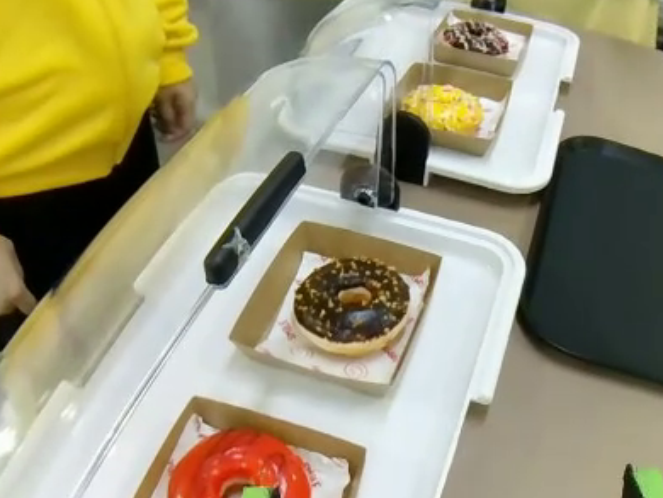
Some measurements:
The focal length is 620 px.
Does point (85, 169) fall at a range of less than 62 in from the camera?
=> yes
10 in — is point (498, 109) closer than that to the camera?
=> no
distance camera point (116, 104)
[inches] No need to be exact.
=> 26 in
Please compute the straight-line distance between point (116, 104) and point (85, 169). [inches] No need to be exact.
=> 3 in
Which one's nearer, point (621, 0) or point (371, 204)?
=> point (371, 204)
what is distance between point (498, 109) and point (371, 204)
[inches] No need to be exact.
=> 11 in
